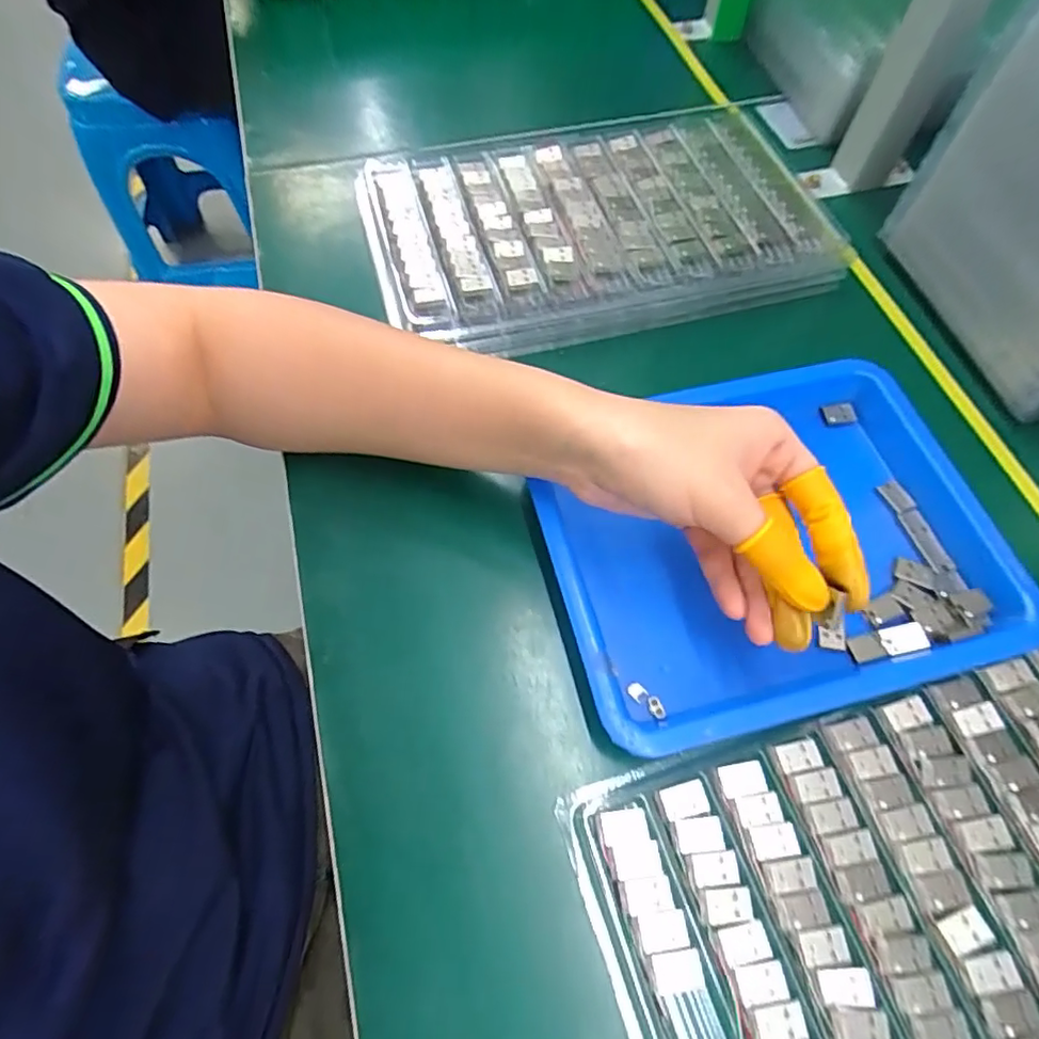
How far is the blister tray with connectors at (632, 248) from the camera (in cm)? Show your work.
Edge pixels: (377, 279), (822, 210)
Real size ≈ 30.2 cm
Apparent size = √((822 − 377)² + (279 − 210)²) = 450 px
Focal length ≈ 600 px
Depth = focal length × real size ÷ apparent size = 600 × 30.2 ÷ 450 = 40.3 cm
